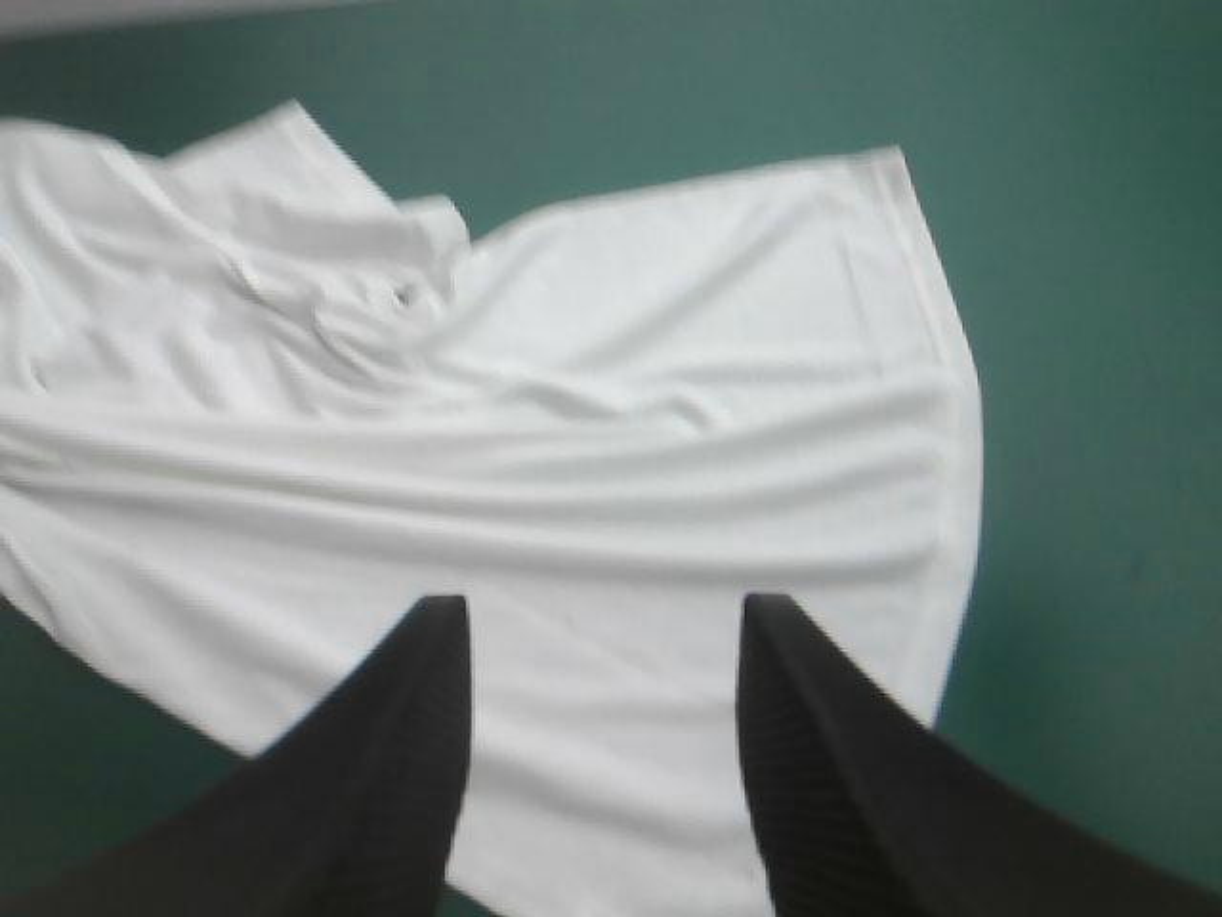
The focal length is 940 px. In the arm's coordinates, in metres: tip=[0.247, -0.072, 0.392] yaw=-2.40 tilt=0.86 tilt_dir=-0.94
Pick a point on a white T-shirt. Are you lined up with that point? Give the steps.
White T-shirt: pixel (298, 411)
Going straight down, the gripper lands at: (522, 841)
Error right in the picture: about -0.115 m
Error up in the picture: about 0.197 m
Picture right, in the arm's axes = (cos(yaw), sin(yaw)) = (cos(-2.40), sin(-2.40)) = (-0.737, -0.675)
Picture up, in the arm's axes = (-sin(yaw), cos(yaw)) = (0.675, -0.737)
Move = error right * picture right + error up * picture up = -0.115 * (-0.737, -0.675) + 0.197 * (0.675, -0.737) = (0.218, -0.068) m
Goal = tip + move = (0.247, -0.072) + (0.218, -0.068) = (0.465, -0.140) m
Length of the move = sqrt(0.218^2 + (-0.068)^2) = 0.228 m
Lined up (within 0.02 m)? 0.228 >= 0.02, so no
